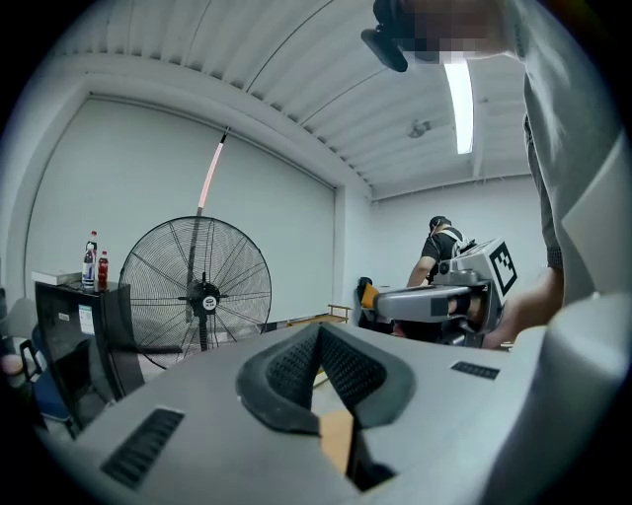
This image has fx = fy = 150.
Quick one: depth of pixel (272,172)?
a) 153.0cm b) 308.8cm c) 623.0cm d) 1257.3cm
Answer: a
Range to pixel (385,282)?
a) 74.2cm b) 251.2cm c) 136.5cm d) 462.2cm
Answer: b
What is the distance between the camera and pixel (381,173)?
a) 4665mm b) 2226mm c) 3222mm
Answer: b
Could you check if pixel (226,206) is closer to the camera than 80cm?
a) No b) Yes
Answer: a
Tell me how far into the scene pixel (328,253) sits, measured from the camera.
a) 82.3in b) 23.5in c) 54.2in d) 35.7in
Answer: a
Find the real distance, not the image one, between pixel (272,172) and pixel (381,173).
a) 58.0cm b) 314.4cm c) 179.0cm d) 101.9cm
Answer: c
